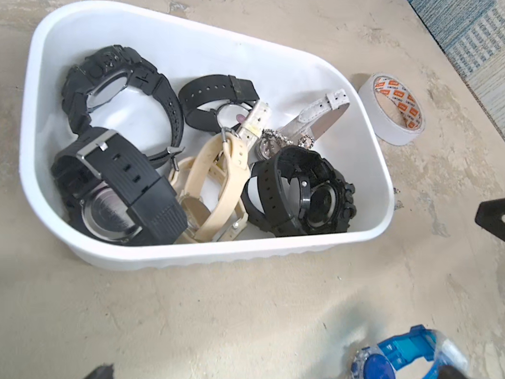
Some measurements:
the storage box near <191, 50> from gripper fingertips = 8.9in.
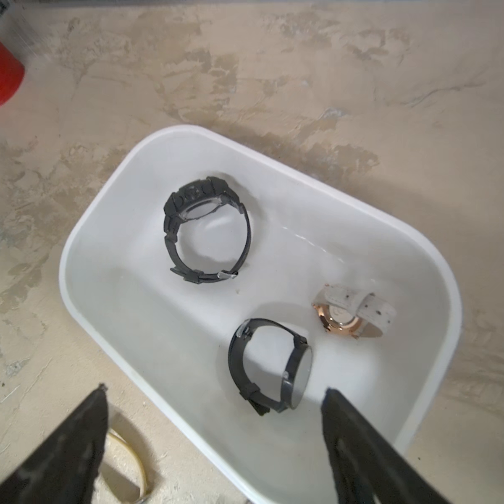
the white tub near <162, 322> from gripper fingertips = 6.5in.
